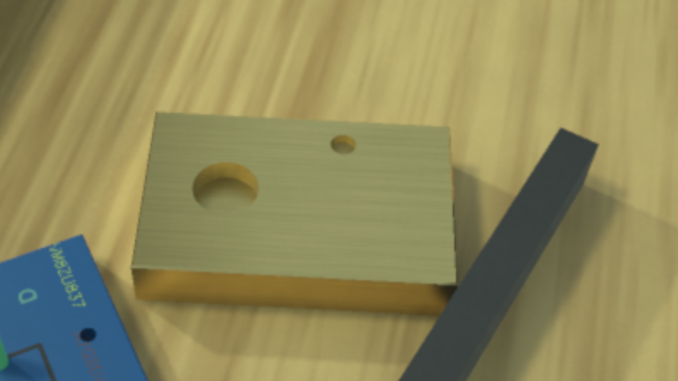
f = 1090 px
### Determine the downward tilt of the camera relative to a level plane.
51°

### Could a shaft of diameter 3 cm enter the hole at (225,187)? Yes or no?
No

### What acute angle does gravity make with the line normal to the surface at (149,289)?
90°

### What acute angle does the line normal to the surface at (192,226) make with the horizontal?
90°

